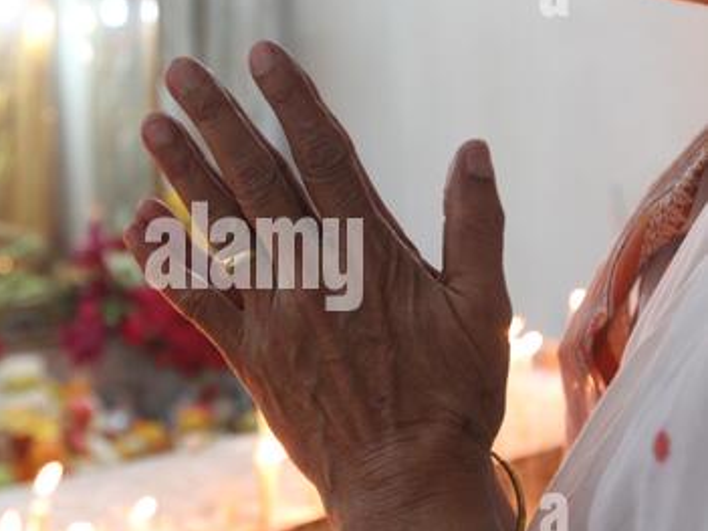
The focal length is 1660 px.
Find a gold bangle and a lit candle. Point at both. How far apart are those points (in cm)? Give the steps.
Gold bangle: at (519, 497), depth ≈ 63.2 cm
Lit candle: at (269, 473), depth ≈ 97.0 cm
Difference in the image plane ≈ 9.7 cm
Depth difference = 97.0 - 63.2 = 33.8 cm
Straight-line distance = √(difference in the image plane² + depth difference²) = √(9.7² + 33.8²) = 35.2 cm
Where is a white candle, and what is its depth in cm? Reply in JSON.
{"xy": [41, 513], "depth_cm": 90.9}
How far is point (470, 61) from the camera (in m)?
1.309
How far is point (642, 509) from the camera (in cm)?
55.0
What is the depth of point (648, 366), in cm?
56.8
